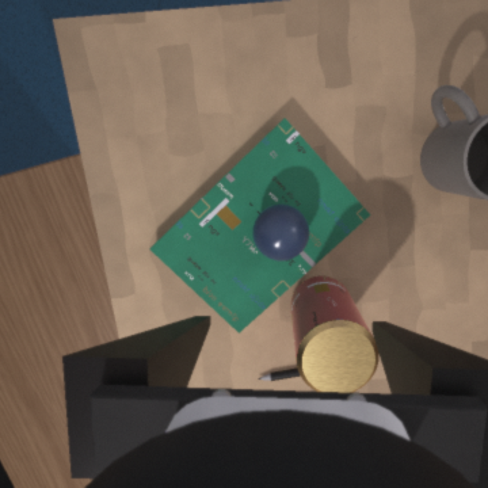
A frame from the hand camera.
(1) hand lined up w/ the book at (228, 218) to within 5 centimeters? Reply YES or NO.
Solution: NO
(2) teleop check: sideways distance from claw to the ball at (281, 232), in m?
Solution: 0.010 meters to the left, approximately.
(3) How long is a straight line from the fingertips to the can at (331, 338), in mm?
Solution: 127 millimeters from the fingertips.
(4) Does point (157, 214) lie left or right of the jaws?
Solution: Looks like left.
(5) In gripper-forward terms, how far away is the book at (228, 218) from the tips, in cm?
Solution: 20.1 centimeters in the pointing direction.
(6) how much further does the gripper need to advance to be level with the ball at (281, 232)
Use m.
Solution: Around 0.153 meters forward.
